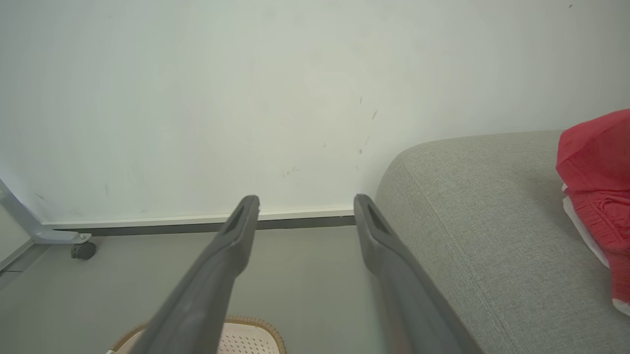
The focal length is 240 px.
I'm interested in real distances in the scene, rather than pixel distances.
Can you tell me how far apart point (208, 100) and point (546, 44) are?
0.710 m

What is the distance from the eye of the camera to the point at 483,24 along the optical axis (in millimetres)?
432

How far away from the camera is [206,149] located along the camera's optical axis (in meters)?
0.607

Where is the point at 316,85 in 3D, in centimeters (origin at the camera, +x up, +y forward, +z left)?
(23.6, 51.2, -0.3)

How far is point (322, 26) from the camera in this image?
1.480 feet

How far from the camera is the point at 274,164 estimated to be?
0.623 metres

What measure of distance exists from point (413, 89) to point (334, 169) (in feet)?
0.835

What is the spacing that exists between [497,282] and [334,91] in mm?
449

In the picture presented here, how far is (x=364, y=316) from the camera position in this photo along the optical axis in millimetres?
510

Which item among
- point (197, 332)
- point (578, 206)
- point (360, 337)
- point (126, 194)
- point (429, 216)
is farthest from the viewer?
point (126, 194)

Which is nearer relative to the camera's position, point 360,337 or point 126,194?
point 360,337

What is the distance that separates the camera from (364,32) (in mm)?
453

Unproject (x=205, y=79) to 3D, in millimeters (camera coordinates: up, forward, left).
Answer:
(251, 515, 238)

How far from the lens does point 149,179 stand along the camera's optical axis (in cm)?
66.7

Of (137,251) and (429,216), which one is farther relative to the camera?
(137,251)

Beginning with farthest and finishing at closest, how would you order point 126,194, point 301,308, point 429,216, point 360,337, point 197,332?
point 126,194
point 301,308
point 360,337
point 429,216
point 197,332

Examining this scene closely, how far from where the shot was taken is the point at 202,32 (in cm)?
46.5

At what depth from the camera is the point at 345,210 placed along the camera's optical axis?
688 mm

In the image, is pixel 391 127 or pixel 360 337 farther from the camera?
pixel 391 127

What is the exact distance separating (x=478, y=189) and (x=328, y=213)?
0.437m

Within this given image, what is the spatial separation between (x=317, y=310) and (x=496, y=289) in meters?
0.402

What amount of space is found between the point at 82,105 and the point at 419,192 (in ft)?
2.558

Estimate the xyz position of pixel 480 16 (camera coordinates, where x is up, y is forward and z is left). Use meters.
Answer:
(0.332, 0.425, -0.309)
